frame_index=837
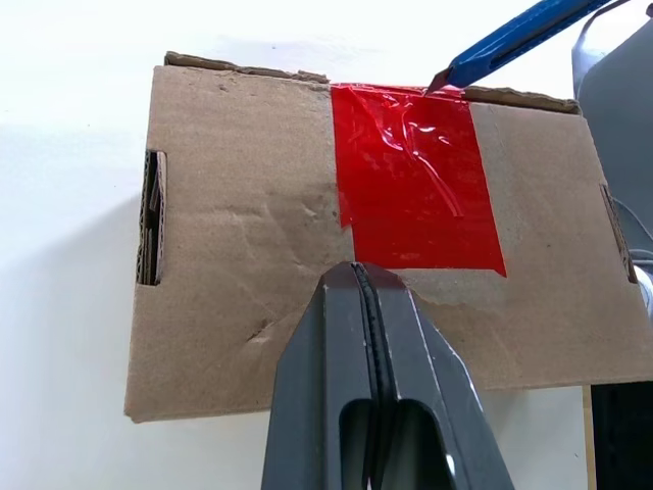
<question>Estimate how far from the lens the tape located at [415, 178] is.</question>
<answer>About 125 mm.</answer>
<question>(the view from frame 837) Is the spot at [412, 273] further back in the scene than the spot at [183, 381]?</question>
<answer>Yes.</answer>
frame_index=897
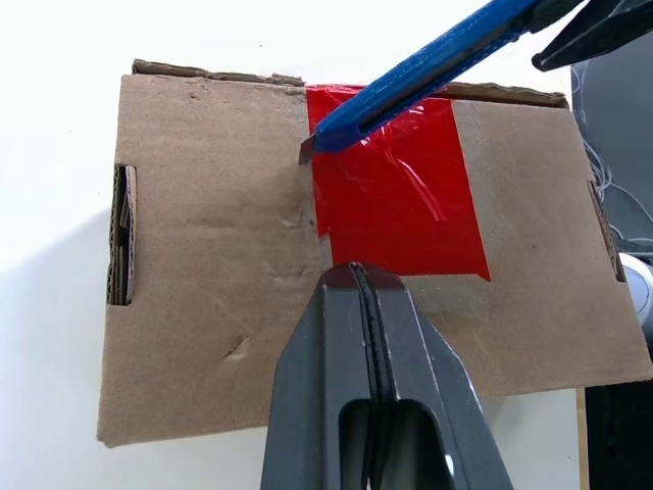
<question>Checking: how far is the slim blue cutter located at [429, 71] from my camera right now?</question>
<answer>About 92 mm.</answer>
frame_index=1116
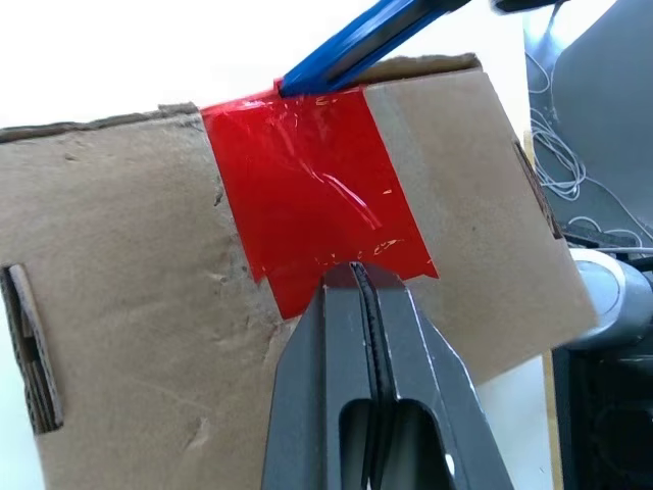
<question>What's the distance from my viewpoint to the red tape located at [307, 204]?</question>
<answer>About 115 mm.</answer>
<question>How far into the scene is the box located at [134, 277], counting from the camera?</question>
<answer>About 98 mm.</answer>
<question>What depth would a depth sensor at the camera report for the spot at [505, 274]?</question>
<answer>About 128 mm.</answer>
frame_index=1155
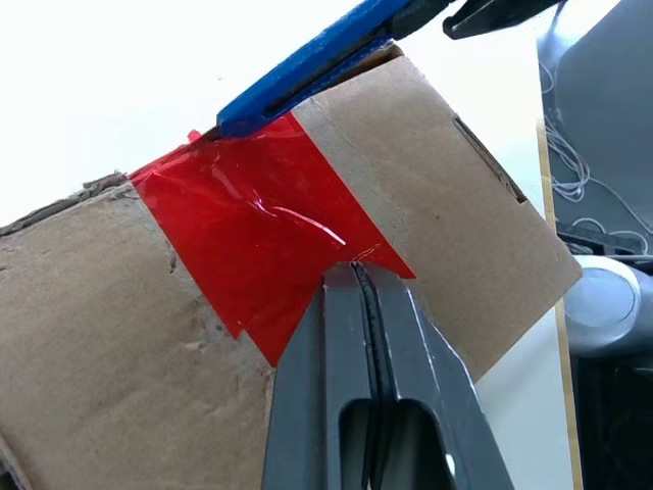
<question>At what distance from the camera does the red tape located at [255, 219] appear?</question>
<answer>About 112 mm.</answer>
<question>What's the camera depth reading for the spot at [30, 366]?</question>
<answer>About 88 mm.</answer>
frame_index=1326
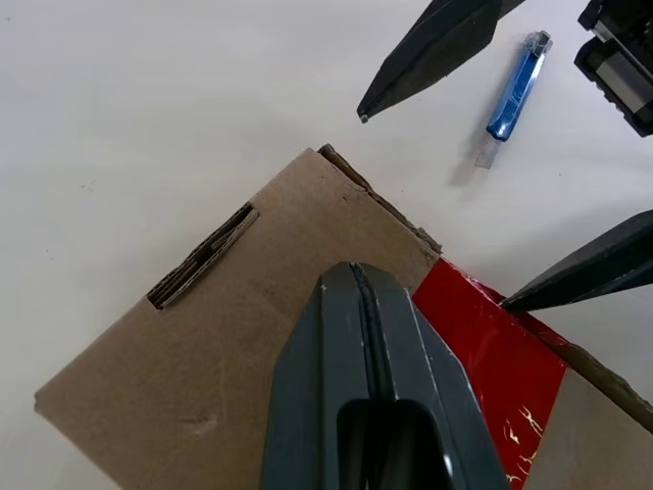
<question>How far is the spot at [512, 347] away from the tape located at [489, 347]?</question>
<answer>About 7 mm.</answer>
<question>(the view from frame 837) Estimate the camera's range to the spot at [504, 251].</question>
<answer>About 123 mm.</answer>
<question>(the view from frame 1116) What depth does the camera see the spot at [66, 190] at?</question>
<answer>About 98 mm.</answer>
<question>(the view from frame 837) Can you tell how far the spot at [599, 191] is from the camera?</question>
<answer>About 139 mm.</answer>
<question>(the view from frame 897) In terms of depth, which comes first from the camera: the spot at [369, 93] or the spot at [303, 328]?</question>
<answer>The spot at [303, 328].</answer>
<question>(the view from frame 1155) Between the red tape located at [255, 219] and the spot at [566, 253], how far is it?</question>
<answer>About 98 mm.</answer>
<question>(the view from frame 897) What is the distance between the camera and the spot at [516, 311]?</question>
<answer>About 112 mm.</answer>
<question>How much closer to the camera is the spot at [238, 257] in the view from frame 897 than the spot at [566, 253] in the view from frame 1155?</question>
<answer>29 mm.</answer>
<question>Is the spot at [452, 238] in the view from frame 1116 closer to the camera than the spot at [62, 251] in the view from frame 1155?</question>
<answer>No.</answer>
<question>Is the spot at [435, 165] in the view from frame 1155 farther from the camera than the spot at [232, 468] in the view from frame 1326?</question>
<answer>Yes.</answer>
